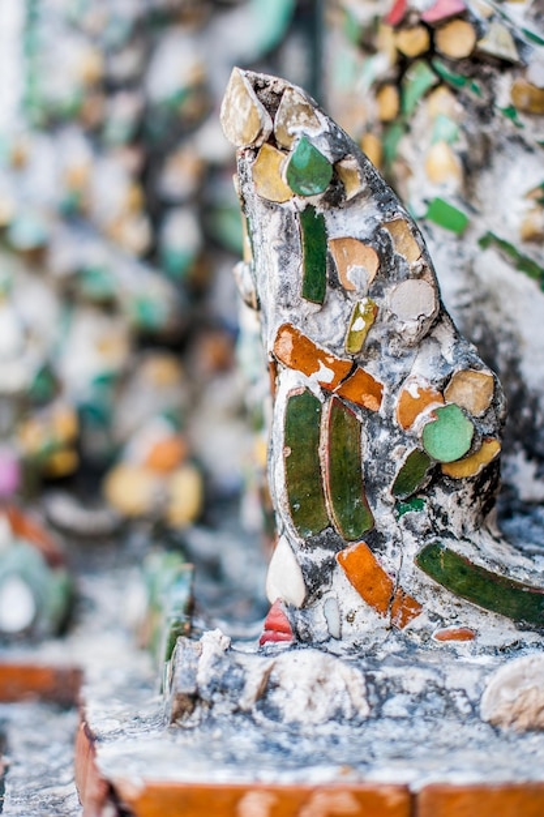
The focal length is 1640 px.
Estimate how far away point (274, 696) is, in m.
0.750
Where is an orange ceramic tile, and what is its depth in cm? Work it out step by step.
Location: (308, 356)
Edge pixels: (275, 337), (343, 377)
Apparent size = √((343 − 275)² + (377 − 337)²) = 79 px
Real size ≈ 3.8 cm
Distance = focal length × real size ÷ apparent size = 1640 × 3.8 ÷ 79 = 78.9 cm
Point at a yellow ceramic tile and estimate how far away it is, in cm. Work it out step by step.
Location: (270, 175)
Edge pixels: (264, 145), (278, 202)
Apparent size = √((278 − 264)² + (202 − 145)²) = 59 px
Real size ≈ 2.8 cm
Distance = focal length × real size ÷ apparent size = 1640 × 2.8 ÷ 59 = 77.8 cm
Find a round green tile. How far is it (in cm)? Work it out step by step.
Location: (448, 435)
Edge pixels: (438, 461), (458, 406)
Apparent size = √((458 − 438)² + (461 − 406)²) = 59 px
Real size ≈ 2.8 cm
Distance = focal length × real size ÷ apparent size = 1640 × 2.8 ÷ 59 = 77.8 cm
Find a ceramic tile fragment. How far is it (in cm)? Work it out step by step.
Location: (304, 463)
Edge pixels: (300, 393), (308, 535)
Apparent size = √((308 − 300)² + (535 − 393)²) = 142 px
Real size ≈ 6.8 cm
Distance = focal length × real size ÷ apparent size = 1640 × 6.8 ÷ 142 = 78.5 cm
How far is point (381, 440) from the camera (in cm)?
78.8
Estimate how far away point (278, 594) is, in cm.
79.7
